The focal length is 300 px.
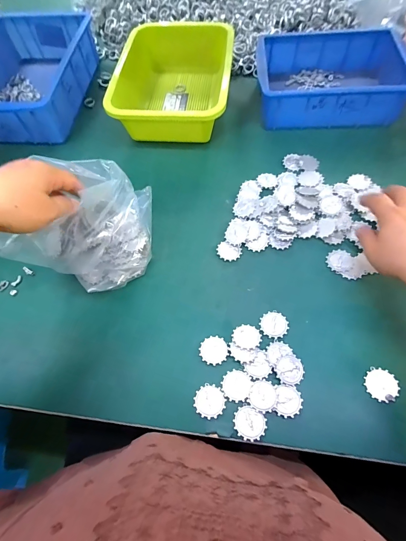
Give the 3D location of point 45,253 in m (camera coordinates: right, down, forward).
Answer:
(-0.200, -0.022, 0.380)

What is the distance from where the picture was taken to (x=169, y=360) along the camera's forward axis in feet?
1.170

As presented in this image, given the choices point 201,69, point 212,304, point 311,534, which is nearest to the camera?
point 311,534

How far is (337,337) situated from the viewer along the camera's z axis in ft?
1.175

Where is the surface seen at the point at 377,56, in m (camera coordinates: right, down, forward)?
(0.319, -0.392, 0.548)

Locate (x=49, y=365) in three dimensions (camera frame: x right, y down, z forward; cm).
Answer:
(-18.7, 11.5, 36.3)

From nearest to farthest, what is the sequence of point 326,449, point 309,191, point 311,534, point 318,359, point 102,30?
point 311,534 → point 326,449 → point 318,359 → point 309,191 → point 102,30

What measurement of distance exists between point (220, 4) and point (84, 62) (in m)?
0.323

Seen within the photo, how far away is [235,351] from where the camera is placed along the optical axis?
0.348 m

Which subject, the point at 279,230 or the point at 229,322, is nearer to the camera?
the point at 229,322

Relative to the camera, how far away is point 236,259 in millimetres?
411

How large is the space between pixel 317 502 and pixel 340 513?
0.052ft

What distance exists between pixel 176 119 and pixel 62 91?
0.224 metres

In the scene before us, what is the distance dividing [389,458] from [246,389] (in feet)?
0.512

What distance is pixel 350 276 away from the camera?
38.7cm

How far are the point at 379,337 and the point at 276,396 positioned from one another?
143mm

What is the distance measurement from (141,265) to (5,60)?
0.592 meters

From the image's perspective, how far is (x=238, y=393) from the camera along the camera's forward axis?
33.1cm

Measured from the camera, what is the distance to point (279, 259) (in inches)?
16.12

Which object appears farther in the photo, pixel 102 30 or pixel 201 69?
pixel 102 30

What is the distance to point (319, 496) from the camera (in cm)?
22.3

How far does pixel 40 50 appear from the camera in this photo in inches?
25.62

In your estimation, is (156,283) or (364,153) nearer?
(156,283)
